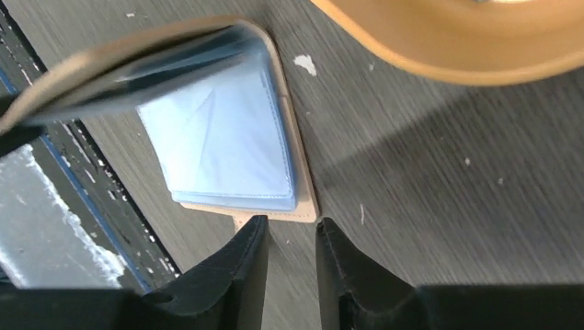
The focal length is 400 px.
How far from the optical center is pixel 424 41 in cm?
9.0

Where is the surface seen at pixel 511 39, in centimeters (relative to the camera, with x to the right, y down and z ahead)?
(5.2, -3.0, 9.4)

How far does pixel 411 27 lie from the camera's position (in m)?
0.10

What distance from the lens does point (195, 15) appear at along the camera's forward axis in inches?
6.90

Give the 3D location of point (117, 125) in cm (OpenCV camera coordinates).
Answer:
(-11.1, -2.5, 25.6)

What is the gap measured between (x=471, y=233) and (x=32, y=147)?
0.36m

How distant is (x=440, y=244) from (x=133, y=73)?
123 millimetres

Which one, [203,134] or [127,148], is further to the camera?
[127,148]

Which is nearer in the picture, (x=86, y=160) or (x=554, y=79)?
(x=554, y=79)

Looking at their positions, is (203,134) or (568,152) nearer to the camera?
(568,152)

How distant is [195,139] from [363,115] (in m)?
0.09

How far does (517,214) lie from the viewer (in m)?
0.13

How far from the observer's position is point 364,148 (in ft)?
0.50

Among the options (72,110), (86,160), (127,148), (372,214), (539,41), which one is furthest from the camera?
(86,160)

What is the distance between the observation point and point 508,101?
0.378 ft

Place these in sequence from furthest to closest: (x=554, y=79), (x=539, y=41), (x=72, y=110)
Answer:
(x=72, y=110)
(x=554, y=79)
(x=539, y=41)

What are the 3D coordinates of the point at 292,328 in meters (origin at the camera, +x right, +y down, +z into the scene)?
(0.000, 0.098, 0.234)

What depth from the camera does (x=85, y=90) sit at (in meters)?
0.12

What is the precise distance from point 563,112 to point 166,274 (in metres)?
0.28

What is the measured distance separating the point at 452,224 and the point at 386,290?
76 mm

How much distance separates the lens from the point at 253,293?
0.10 m

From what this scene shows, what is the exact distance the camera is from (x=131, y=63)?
0.398 feet

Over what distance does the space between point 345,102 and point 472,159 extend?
4.9 cm
